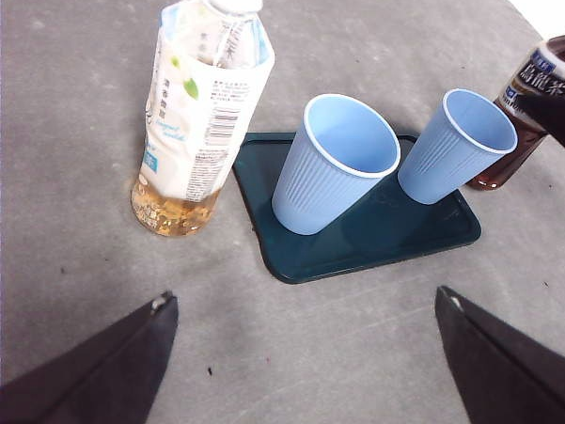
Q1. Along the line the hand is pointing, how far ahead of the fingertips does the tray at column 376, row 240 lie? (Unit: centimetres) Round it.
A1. 29 centimetres

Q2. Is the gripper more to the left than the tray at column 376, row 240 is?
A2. yes

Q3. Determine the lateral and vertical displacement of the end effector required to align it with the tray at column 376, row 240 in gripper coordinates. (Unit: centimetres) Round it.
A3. 7 centimetres right; 12 centimetres down

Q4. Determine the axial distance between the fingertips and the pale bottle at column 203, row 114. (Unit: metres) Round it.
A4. 0.14 metres

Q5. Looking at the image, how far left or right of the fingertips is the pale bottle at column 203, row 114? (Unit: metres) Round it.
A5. 0.06 metres left

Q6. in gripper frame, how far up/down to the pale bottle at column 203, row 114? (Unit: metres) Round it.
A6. 0.03 metres up

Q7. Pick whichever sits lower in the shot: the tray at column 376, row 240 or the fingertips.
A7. the fingertips

